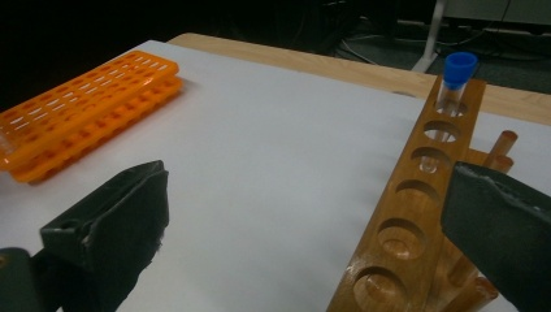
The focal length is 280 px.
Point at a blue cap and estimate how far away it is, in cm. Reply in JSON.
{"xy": [461, 61], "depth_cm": 17.6}
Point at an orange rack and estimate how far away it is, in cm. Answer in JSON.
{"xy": [60, 124], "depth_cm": 33.5}
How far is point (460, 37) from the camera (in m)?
1.69
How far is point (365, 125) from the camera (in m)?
0.33
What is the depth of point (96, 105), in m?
0.36
